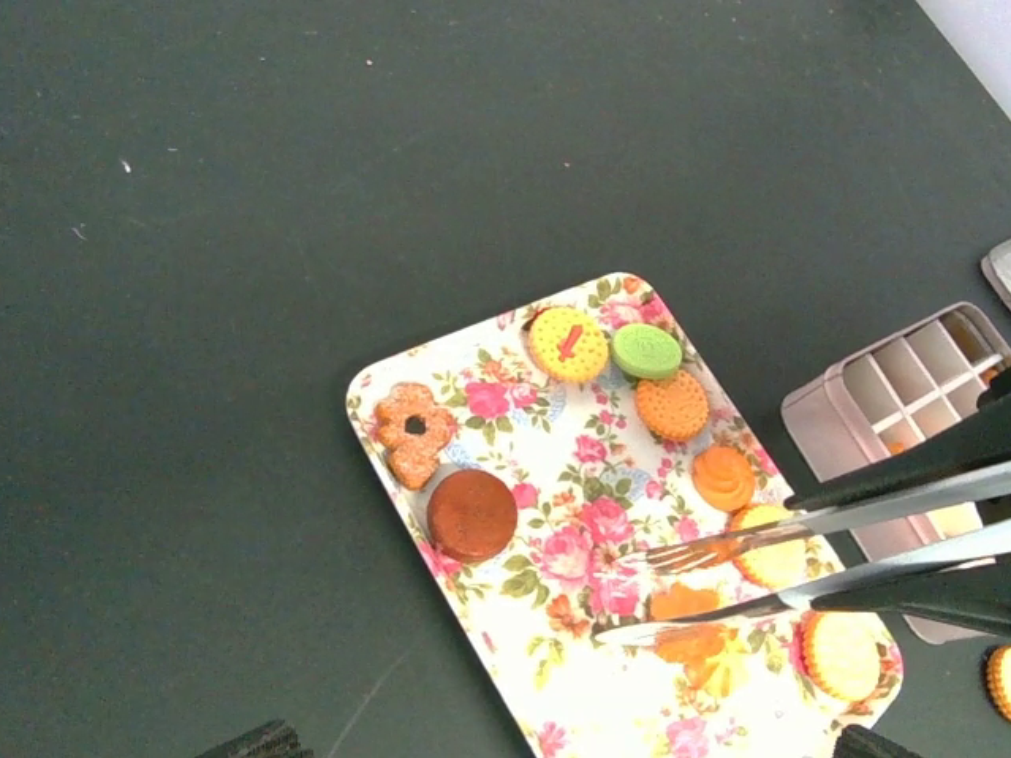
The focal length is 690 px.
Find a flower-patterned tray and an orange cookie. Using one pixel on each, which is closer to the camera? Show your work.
Flower-patterned tray: at (602, 700), depth ~ 33.3 cm
Orange cookie: at (671, 399), depth ~ 41.5 cm
Compare the depths: 33.3 < 41.5
Closer to the camera: flower-patterned tray
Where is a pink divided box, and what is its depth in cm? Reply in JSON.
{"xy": [889, 396], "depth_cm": 43.5}
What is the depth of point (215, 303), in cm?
34.9
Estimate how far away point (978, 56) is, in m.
0.87
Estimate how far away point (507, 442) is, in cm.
37.3
